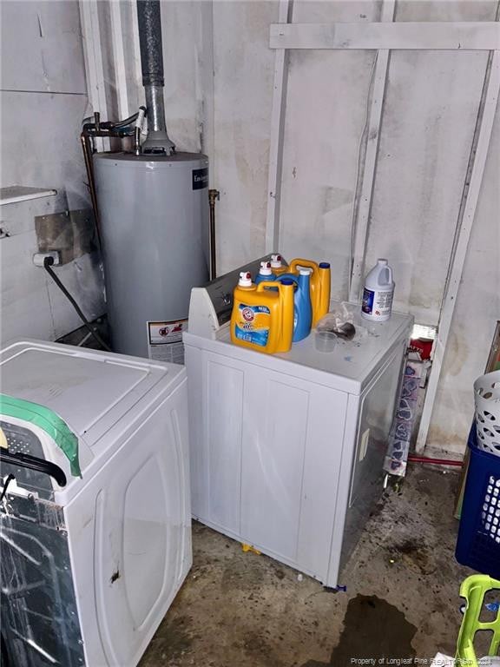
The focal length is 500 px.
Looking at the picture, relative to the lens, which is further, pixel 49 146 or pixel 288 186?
pixel 288 186

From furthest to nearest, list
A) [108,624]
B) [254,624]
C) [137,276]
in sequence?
1. [137,276]
2. [254,624]
3. [108,624]

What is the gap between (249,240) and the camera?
2.44 meters

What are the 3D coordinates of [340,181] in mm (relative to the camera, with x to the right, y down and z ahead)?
(398, -664, 2184)

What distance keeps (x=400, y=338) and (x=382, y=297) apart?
0.54 feet

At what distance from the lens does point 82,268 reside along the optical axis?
84.4 inches

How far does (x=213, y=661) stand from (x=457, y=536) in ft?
3.59

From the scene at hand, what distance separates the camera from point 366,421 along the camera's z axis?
161cm

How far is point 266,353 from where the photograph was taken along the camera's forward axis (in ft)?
5.27

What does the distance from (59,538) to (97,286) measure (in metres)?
1.42

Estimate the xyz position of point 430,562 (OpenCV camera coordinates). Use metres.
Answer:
(0.69, 0.88, 1.92)

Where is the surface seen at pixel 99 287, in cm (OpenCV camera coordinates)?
(-69, -21, 228)

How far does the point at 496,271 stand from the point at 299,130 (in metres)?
1.03

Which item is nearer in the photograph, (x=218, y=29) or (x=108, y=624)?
(x=108, y=624)

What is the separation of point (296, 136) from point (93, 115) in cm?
87

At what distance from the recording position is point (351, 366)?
5.07 feet

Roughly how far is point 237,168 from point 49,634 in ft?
6.31

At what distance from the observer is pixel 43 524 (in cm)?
104

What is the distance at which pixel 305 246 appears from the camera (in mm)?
2348

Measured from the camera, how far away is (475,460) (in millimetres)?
1755

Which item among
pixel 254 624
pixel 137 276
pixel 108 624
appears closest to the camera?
pixel 108 624

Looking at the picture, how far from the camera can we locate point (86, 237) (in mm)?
2150

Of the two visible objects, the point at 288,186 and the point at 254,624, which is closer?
the point at 254,624
